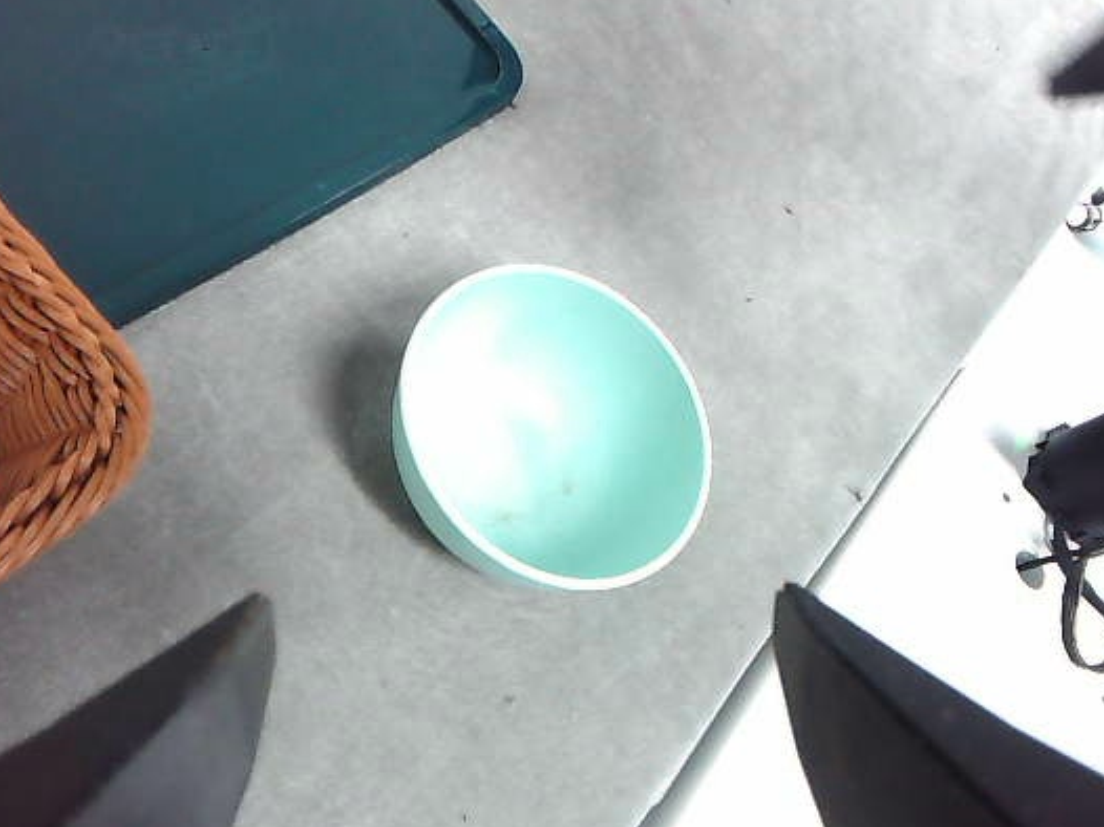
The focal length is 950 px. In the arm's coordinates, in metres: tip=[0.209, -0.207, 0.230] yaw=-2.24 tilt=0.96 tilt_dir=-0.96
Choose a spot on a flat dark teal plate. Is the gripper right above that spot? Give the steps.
Flat dark teal plate: at (158, 72)
Where the gripper would land: (270, 815)
Gap right in the image ≈ -0.083 m
Gap up in the image ≈ 0.261 m
Image right, in the arm's axes = (cos(yaw), sin(yaw)) = (cos(-2.24), sin(-2.24)) = (-0.620, -0.784)
Image up, in the arm's axes = (-sin(yaw), cos(yaw)) = (0.784, -0.620)
Move = gap right · image right + gap up · image up = -0.083 · (-0.620, -0.784) + 0.261 · (0.784, -0.620) = (0.256, -0.097) m
Target = tip + move = (0.209, -0.207) + (0.256, -0.097) = (0.465, -0.304) m
Length of the move = √(0.256² + (-0.097)²) = 0.274 m
Lined up (within 0.02 m)? 0.274 ≥ 0.02, so no
